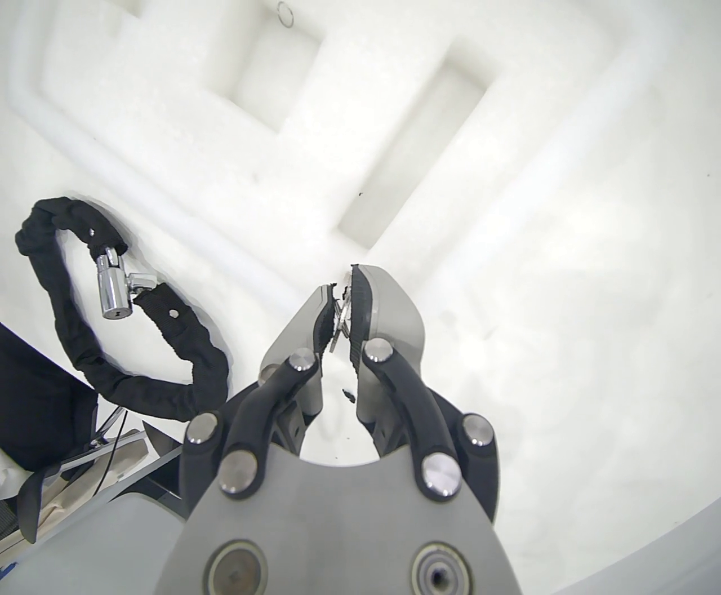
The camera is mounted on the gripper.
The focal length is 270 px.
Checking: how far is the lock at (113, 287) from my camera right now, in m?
The range from the camera to the lock at (113, 287) is 0.188 m.
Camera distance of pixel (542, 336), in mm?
The depth of pixel (542, 336) is 169 mm.
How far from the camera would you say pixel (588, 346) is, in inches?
Pixel (588, 346) is at a depth of 6.5 in.
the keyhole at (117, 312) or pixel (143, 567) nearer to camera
Of the two, the keyhole at (117, 312) and pixel (143, 567), the one nearest the camera is the keyhole at (117, 312).
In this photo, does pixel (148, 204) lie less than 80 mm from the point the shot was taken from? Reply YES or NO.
NO
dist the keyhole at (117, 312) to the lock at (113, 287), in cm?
Measured point to point, the keyhole at (117, 312) and the lock at (113, 287) are 1.9 cm apart.
